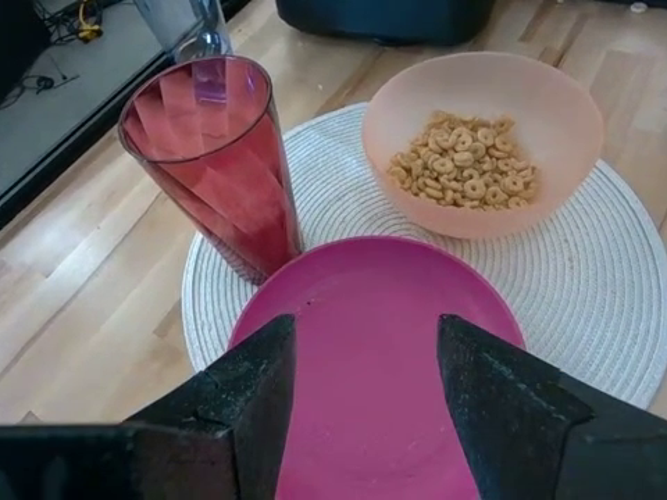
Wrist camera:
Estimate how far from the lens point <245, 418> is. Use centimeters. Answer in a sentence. From the viewpoint of this photo, point <245, 418> is 6.3 cm away.
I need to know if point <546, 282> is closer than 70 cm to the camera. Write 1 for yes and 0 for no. 1
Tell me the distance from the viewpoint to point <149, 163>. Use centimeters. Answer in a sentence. Point <149, 163> lies at roughly 23.6 cm from the camera.
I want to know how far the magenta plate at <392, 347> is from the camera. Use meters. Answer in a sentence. The range from the camera to the magenta plate at <392, 347> is 0.315 m.
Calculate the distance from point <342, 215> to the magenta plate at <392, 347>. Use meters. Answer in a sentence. The estimated distance from the magenta plate at <392, 347> to point <342, 215> is 0.127 m.
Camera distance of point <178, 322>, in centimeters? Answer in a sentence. The z-distance from the camera to point <178, 322> is 35.9 cm.
